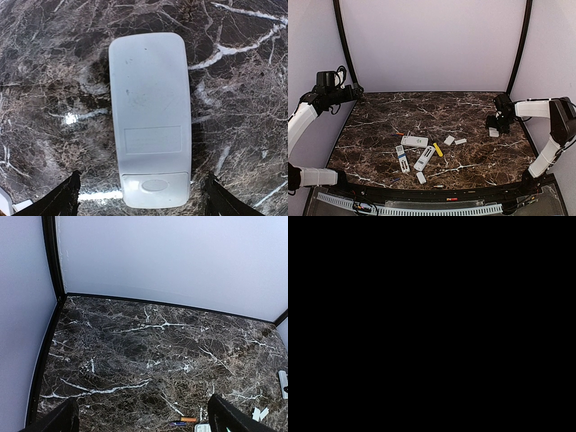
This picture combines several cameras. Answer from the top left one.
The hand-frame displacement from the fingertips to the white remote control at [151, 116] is 0.01 meters right, 0.04 meters up and 0.03 meters forward.
